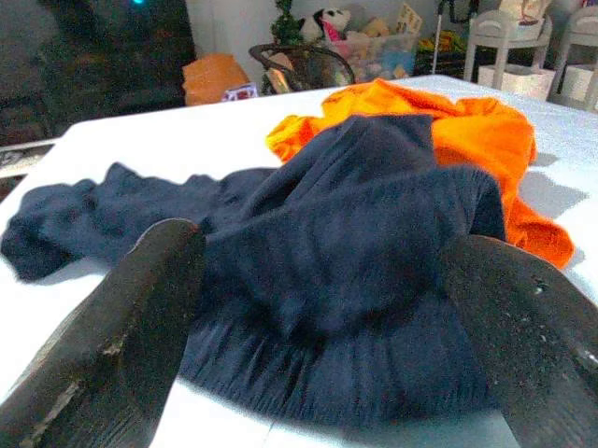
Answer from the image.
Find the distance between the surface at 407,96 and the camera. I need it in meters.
0.378 meters
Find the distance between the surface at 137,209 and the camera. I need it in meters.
0.271 meters
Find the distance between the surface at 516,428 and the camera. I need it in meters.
0.073 meters
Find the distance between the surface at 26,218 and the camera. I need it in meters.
0.268 meters
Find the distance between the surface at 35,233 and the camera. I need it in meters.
0.269 meters
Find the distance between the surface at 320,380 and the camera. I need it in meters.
0.151 meters
